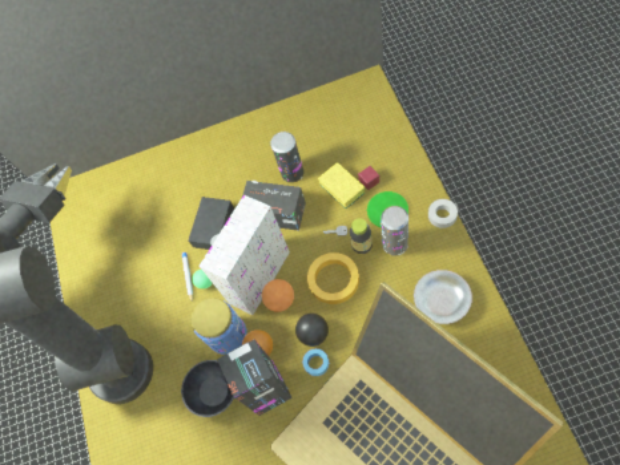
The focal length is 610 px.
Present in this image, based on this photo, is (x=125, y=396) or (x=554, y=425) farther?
(x=125, y=396)

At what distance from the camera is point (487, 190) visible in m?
2.054

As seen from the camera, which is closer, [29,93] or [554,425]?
[554,425]

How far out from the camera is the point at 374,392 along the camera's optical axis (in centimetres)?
115.3

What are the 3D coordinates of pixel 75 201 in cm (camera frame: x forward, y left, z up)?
(145.6, 56.2, 7.5)

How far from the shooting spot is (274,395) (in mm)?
1105

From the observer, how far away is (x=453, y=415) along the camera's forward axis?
3.482 feet

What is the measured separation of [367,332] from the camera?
112.5 cm

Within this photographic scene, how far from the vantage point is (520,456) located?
0.990 meters

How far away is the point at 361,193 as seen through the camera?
4.399 ft

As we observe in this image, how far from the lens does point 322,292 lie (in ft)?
4.076

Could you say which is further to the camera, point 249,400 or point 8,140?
point 8,140

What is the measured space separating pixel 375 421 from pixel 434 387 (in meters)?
0.143

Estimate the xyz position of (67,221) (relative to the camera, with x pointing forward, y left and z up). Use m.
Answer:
(1.434, 0.572, 0.026)

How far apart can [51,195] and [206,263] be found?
0.343 meters

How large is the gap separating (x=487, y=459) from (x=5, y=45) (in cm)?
114.3

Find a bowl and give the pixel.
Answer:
[443, 296]

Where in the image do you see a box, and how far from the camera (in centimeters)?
(254, 377), 100.7 centimeters

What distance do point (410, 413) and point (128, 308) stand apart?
63.6cm
